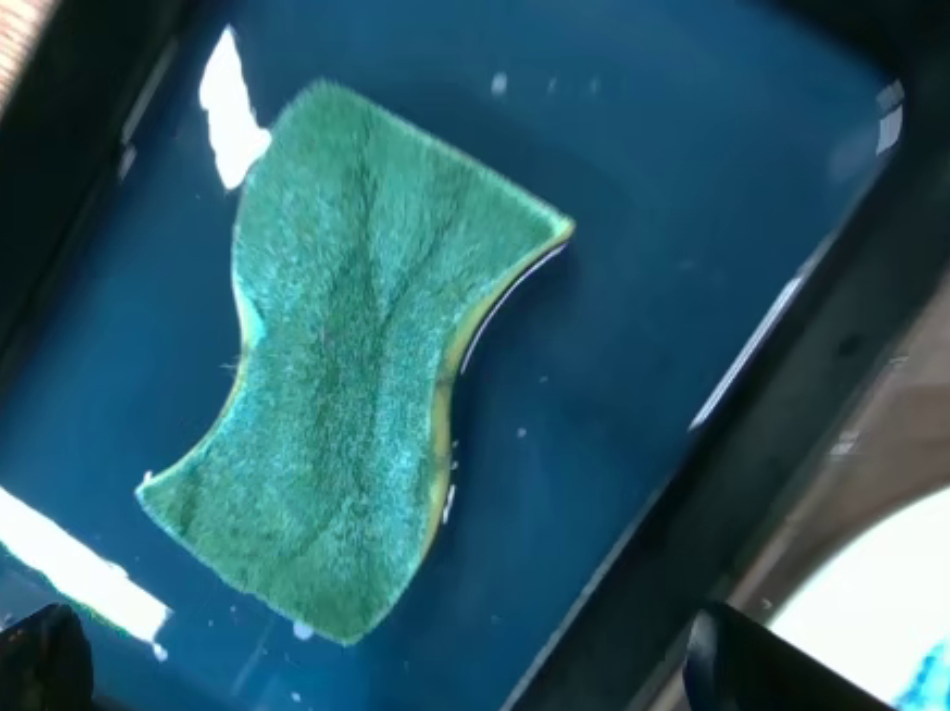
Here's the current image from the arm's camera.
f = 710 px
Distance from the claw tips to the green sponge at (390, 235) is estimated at 0.092 meters.
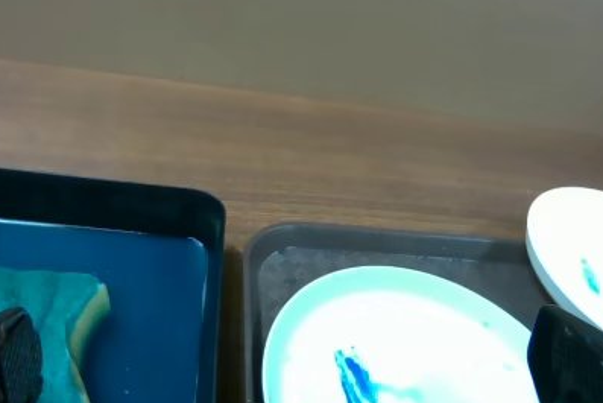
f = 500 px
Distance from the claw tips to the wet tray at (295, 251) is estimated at 0.276 meters.
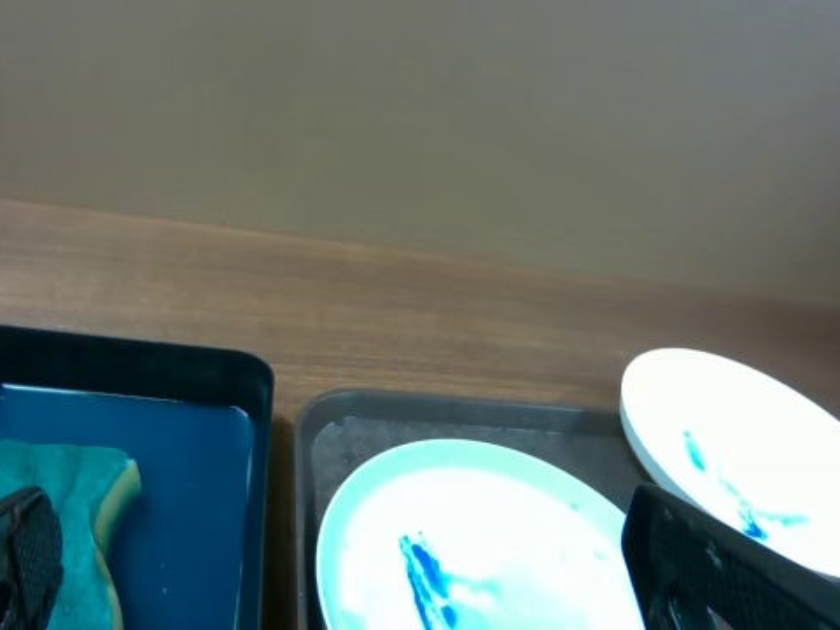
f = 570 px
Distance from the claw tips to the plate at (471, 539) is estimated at 0.234 meters.
